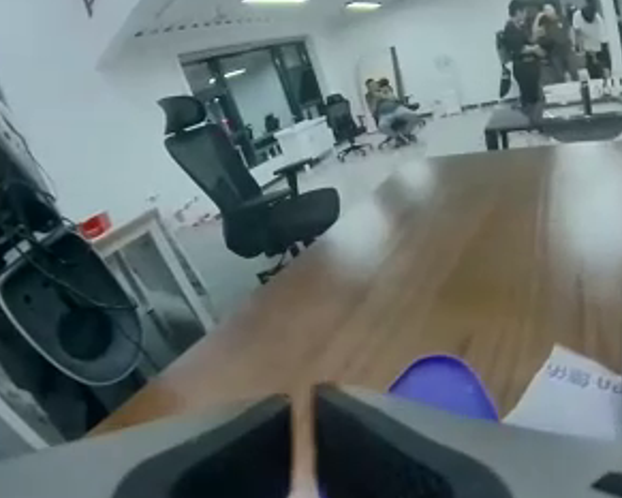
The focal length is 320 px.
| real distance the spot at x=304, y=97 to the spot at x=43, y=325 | 5.31 meters |
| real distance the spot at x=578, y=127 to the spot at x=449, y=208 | 1.32 meters |
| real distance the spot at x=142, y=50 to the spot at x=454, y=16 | 4.62 meters |
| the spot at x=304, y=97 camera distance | 5.15 meters |
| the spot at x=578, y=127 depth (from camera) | 1.16 meters |
